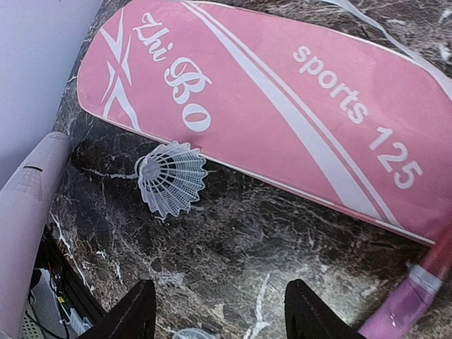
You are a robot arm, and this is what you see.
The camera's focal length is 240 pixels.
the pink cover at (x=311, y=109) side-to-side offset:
Right: 6.5 cm.
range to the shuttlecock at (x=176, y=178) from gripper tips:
14.6 cm.
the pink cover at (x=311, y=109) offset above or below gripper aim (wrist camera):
Up: 5.7 cm.
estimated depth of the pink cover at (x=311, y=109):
16.1 cm.
